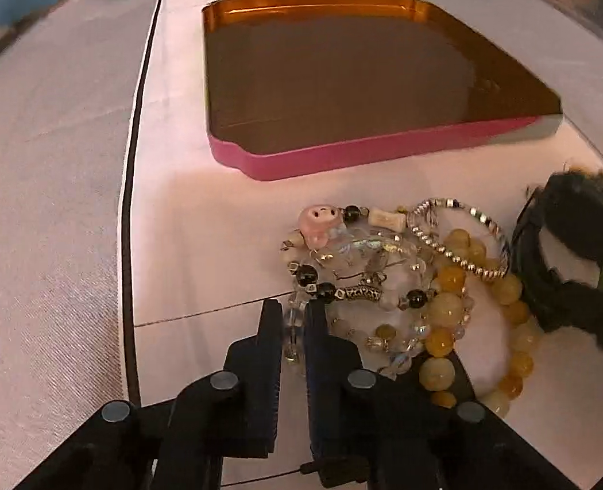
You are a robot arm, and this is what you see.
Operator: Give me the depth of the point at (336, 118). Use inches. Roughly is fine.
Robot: 8 inches
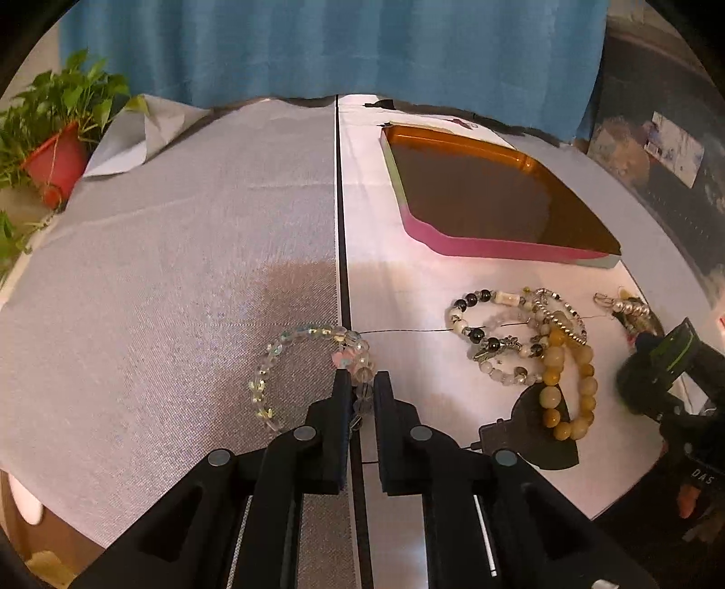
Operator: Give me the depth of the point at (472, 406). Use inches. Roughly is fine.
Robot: 5 inches
